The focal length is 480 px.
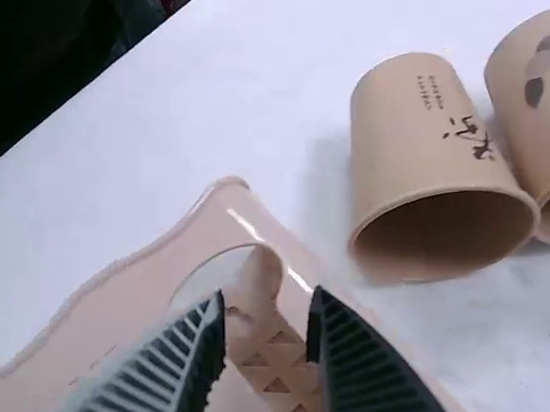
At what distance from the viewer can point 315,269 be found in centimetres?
25.0

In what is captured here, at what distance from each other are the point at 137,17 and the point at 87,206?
462 millimetres

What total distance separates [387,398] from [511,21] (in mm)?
270

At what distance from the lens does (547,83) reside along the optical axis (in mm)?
203

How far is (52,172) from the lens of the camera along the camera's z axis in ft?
1.094

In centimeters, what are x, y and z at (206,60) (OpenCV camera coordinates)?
(-4.8, -10.2, 34.0)

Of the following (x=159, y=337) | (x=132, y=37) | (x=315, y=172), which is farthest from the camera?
(x=132, y=37)

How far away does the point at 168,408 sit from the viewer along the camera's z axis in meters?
0.087

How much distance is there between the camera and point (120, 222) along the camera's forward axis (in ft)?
0.978

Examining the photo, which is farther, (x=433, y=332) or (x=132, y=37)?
(x=132, y=37)

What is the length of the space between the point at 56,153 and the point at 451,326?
0.919 feet

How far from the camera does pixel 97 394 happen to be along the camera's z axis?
8.9 cm

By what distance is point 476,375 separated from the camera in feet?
0.685

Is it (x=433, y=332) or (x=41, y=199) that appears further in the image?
(x=41, y=199)

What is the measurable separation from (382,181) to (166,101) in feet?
0.634

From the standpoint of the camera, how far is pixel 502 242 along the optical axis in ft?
0.697

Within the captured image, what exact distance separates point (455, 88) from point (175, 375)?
18.1 cm

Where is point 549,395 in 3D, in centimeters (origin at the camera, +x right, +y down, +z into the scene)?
(11.2, 7.7, 19.9)

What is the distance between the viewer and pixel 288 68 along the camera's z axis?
31.7 centimetres

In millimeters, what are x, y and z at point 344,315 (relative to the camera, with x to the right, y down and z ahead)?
(17, 27, 119)

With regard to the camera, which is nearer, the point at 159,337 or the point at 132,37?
the point at 159,337

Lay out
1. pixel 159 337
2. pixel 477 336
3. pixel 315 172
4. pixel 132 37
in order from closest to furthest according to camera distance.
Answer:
pixel 159 337, pixel 477 336, pixel 315 172, pixel 132 37

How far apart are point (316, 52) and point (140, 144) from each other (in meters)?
0.131
